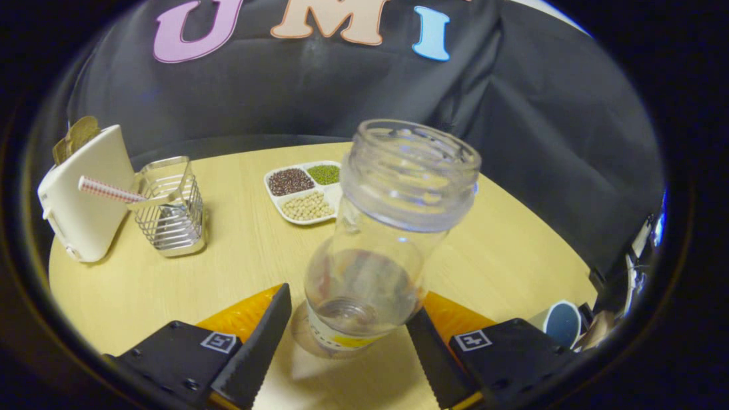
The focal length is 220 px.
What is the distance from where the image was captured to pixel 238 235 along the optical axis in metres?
0.24

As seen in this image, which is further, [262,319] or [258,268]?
[258,268]

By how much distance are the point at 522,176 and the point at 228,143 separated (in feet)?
3.67

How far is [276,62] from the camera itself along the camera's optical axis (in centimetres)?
41.3

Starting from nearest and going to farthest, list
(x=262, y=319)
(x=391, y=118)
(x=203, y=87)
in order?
1. (x=262, y=319)
2. (x=203, y=87)
3. (x=391, y=118)

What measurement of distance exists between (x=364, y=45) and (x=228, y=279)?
2.351 ft

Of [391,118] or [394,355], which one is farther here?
[391,118]

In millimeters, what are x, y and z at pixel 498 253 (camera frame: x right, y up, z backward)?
(213, -86, -291)

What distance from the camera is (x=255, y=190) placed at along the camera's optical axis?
0.31 m

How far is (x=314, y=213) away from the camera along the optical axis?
0.27m

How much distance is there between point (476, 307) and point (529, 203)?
2.770 feet

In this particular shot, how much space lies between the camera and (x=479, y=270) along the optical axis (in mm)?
257

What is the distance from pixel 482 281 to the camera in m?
0.24

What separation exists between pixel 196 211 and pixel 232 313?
179 millimetres

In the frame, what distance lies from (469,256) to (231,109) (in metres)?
0.64

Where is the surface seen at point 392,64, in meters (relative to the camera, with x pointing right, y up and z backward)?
(0.101, 0.523, -0.566)

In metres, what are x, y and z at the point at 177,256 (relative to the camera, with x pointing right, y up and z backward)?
(-0.222, -0.071, -0.183)

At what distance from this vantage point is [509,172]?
0.84m

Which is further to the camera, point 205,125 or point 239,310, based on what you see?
point 205,125

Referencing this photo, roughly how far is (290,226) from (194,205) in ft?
0.42

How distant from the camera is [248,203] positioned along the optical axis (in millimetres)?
286

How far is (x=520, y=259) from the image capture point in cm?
28.2

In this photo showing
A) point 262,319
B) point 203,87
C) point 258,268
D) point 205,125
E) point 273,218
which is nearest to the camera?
point 262,319
